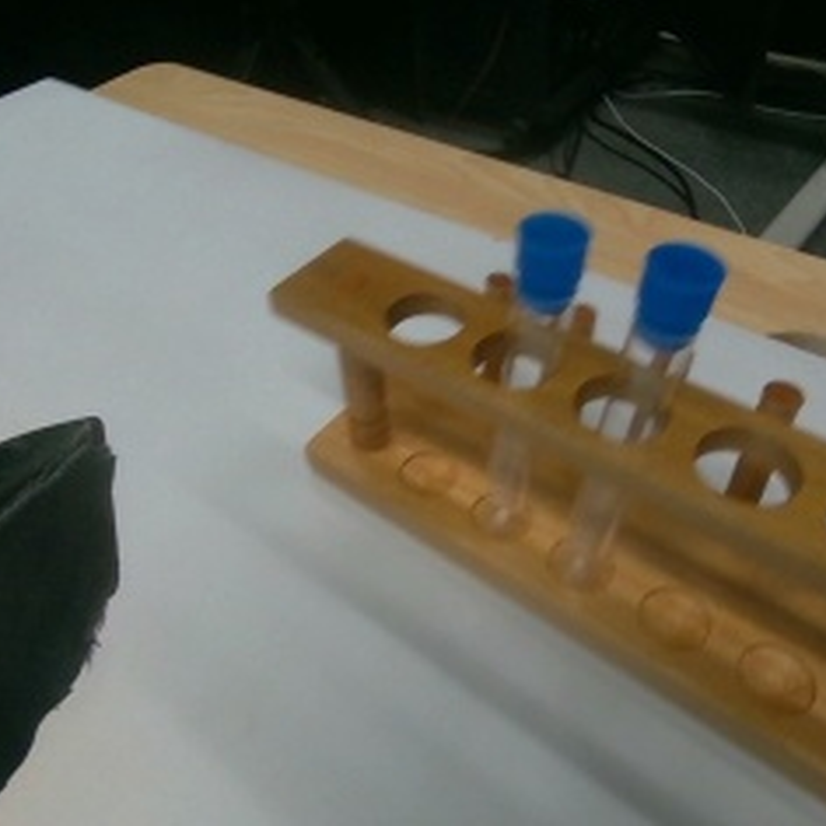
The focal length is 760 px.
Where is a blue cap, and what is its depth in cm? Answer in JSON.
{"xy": [551, 232], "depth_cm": 16.5}
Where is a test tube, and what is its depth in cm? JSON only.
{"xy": [680, 267], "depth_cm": 15.4}
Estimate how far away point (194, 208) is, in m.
0.423
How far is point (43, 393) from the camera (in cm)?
32.6
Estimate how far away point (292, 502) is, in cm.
27.7
